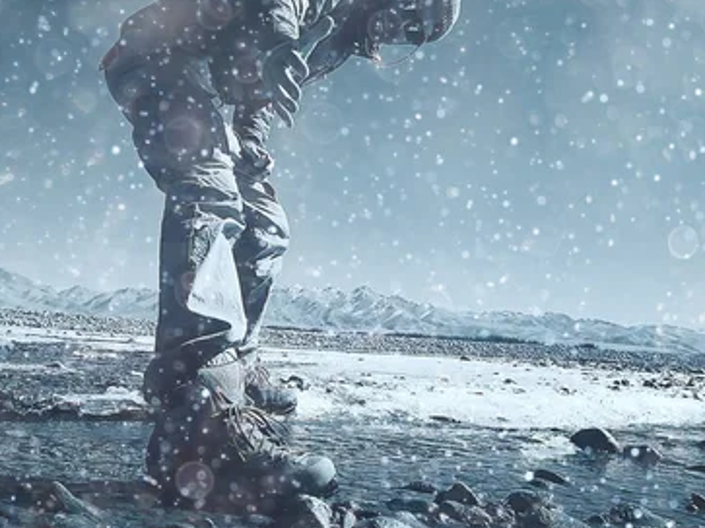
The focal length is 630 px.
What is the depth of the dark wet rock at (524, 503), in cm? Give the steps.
Edge pixels: (505, 502), (549, 504)
True span ≈ 19.3 cm
Span in the image = √((549 − 505)² + (504 − 502)²) = 44 px
Distance from the camera = focal length × true span / span in the image = 630 × 19.3 / 44 = 276.3 cm
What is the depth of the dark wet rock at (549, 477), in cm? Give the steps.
Edge pixels: (533, 473), (569, 482)
True span ≈ 21.1 cm
Span in the image = √((569 − 533)² + (482 − 473)²) = 37 px
Distance from the camera = focal length × true span / span in the image = 630 × 21.1 / 37 = 359.3 cm
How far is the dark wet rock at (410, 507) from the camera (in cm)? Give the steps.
Edge pixels: (387, 503), (437, 512)
True span ≈ 22.0 cm
Span in the image = √((437 − 387)² + (512 − 503)²) = 51 px
Distance from the camera = focal length × true span / span in the image = 630 × 22.0 / 51 = 271.8 cm
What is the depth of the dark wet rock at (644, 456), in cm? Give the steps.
Edge pixels: (623, 455), (661, 455)
True span ≈ 27.0 cm
Span in the image = 661 − 623 = 38 px
Distance from the camera = focal length × true span / span in the image = 630 × 27.0 / 38 = 447.6 cm
